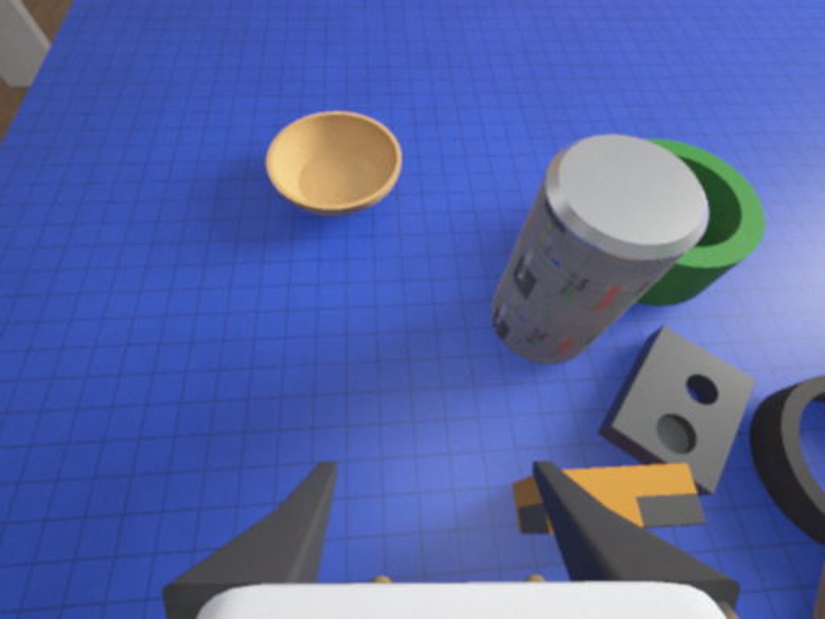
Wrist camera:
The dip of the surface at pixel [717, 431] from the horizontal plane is 0 degrees.
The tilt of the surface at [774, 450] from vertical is 0 degrees.
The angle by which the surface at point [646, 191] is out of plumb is 90 degrees.
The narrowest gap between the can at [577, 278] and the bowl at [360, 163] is 4 inches.
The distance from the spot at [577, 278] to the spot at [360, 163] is 8 inches.
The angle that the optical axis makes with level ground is 63 degrees.
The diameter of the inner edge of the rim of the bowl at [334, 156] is 3 inches.
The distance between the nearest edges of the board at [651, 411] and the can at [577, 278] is 1 inch.
